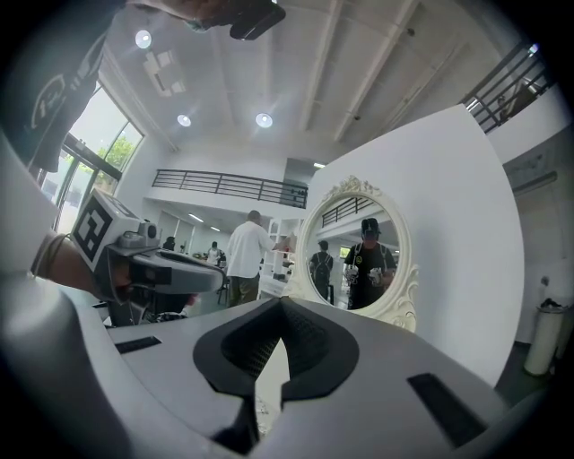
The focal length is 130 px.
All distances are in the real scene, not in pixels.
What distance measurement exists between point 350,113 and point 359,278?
468.9 centimetres

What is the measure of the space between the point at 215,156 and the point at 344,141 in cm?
447.9

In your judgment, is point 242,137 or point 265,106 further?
point 242,137

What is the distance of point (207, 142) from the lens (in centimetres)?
390.6

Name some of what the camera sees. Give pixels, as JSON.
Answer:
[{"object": "mirror", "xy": [359, 255]}]

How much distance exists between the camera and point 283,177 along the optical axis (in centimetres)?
401.4

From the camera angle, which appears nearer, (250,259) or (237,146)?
(250,259)

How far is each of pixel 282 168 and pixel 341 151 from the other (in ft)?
7.511

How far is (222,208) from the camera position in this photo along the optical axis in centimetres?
364.1

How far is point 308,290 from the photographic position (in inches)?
25.05

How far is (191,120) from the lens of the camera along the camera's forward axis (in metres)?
3.306

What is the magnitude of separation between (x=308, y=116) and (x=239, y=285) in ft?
15.357

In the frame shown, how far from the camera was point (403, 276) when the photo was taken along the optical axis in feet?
1.358

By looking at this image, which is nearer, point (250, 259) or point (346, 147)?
point (250, 259)

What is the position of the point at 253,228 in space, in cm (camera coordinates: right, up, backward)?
(-40.7, 2.0, -163.4)

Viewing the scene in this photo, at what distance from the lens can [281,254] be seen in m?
2.315

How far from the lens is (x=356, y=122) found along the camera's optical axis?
11.001 ft

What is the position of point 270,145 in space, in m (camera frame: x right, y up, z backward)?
(-0.547, 2.843, -4.145)
